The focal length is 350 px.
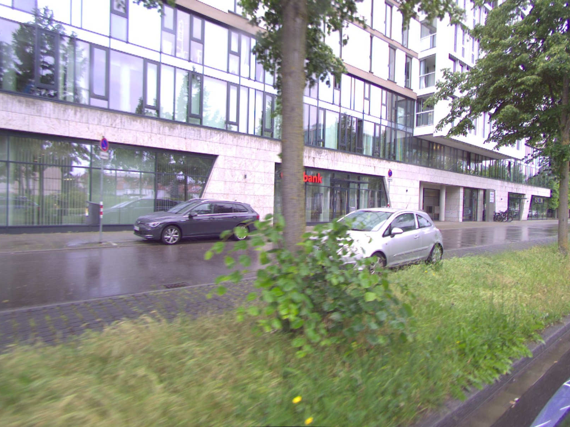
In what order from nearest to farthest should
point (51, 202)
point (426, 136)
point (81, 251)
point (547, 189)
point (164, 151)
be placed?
point (81, 251)
point (51, 202)
point (164, 151)
point (426, 136)
point (547, 189)

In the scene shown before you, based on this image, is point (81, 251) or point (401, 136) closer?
point (81, 251)

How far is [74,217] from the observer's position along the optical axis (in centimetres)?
1413

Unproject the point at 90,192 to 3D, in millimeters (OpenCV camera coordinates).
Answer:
(-7584, -782, 13930)

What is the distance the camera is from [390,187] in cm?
2634

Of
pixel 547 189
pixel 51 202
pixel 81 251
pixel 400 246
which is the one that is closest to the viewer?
pixel 400 246

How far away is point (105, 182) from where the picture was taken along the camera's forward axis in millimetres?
14770

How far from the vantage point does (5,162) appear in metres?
12.4

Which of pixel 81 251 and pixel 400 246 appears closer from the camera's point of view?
pixel 400 246

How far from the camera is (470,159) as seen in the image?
35345 mm

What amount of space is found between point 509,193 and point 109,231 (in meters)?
43.2

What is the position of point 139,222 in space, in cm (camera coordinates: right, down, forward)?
(-471, 27, 1151)

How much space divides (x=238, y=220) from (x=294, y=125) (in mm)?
9896

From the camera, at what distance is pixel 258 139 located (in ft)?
61.5

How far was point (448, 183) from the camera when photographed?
3247 cm

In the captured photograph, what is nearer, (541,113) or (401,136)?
(541,113)

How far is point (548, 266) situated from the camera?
6688mm

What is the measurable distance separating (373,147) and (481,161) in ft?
62.4

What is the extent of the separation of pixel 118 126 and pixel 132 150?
4.05ft

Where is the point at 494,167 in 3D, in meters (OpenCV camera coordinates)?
(23.31, -4.91, 38.85)

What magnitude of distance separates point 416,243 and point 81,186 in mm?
12638

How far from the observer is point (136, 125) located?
1488cm

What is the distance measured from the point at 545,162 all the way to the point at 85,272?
11.5m
